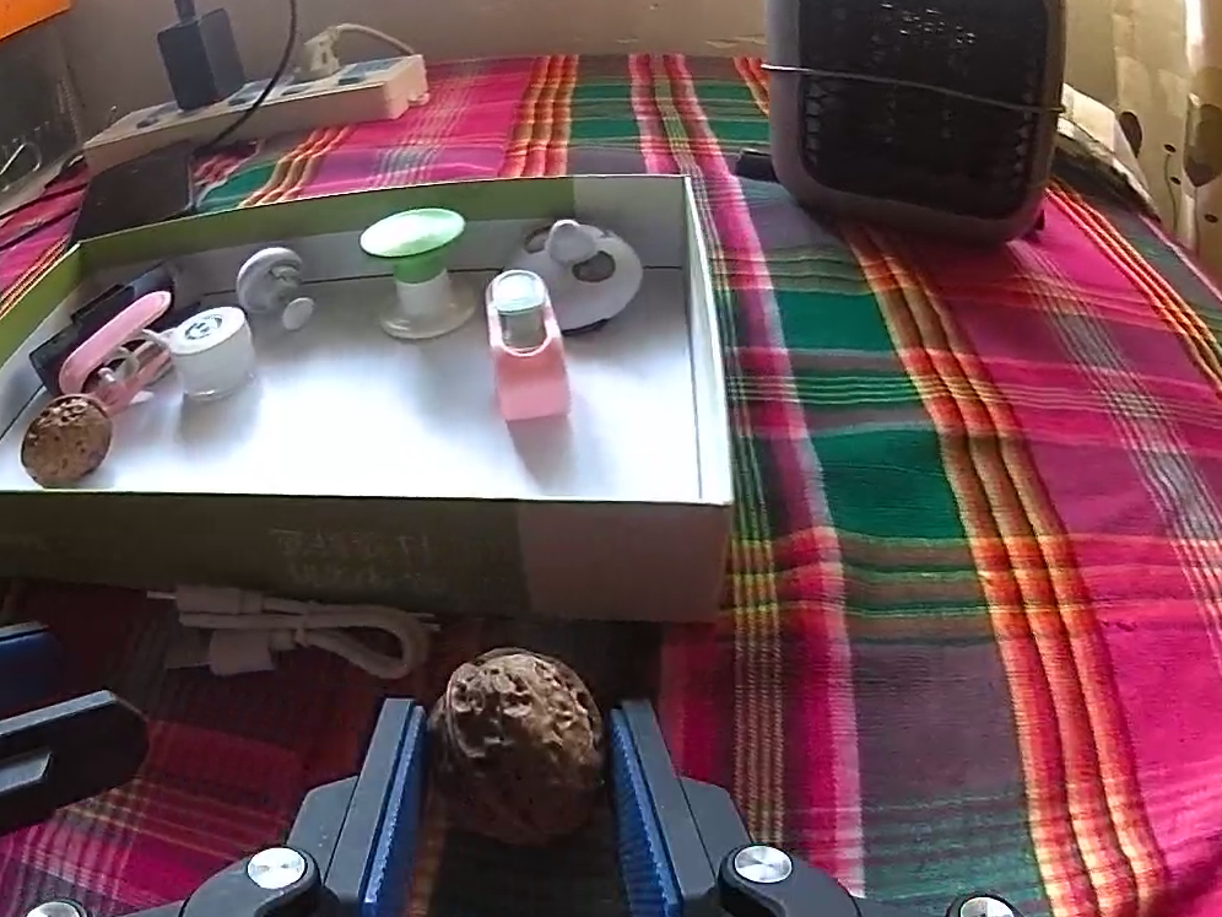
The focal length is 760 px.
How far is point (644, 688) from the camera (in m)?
0.143
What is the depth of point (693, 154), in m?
0.324
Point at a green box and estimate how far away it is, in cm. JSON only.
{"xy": [318, 544], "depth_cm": 14.7}
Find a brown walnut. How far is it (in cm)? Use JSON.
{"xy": [517, 751], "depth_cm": 10.7}
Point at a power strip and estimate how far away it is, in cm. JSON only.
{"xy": [280, 108], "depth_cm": 40.8}
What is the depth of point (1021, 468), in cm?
16.9
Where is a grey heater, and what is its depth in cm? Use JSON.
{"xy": [913, 65], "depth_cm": 20.3}
